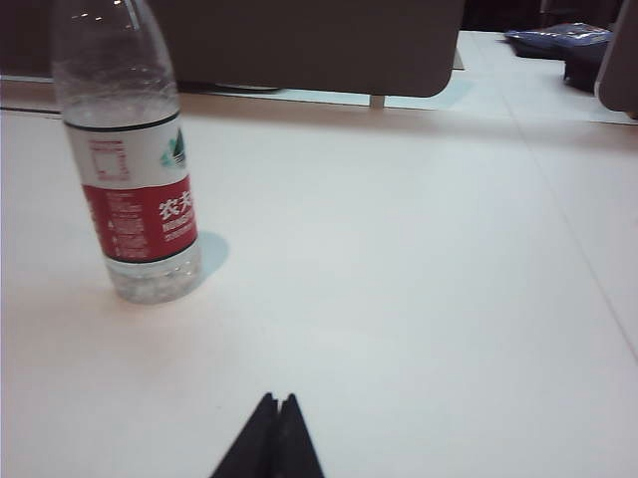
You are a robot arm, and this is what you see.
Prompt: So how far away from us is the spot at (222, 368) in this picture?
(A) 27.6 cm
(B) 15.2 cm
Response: A

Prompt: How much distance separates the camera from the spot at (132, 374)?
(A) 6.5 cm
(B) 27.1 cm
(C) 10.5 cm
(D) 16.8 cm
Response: B

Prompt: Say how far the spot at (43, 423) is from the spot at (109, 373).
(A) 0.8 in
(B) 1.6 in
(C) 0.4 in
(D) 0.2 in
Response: B

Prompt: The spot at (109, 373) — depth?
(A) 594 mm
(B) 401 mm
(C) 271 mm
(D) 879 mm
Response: C

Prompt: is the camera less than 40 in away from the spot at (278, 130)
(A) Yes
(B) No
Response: A

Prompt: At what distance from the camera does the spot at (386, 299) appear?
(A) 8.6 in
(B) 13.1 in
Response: B

